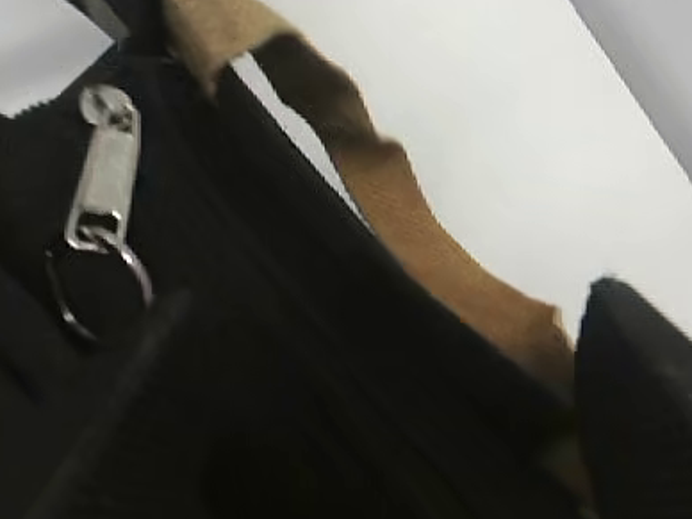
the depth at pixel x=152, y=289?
16.3 cm
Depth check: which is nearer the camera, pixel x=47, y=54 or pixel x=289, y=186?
pixel x=289, y=186
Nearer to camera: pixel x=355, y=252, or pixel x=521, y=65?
pixel x=355, y=252
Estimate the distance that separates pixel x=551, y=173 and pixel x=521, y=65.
5.7 cm
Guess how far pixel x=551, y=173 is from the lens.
39.5 cm
